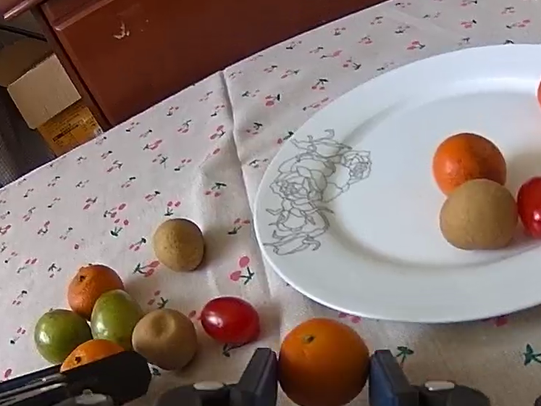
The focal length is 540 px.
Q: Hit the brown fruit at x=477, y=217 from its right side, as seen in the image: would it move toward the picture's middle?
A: yes
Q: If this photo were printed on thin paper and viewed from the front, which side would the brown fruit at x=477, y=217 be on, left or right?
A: right
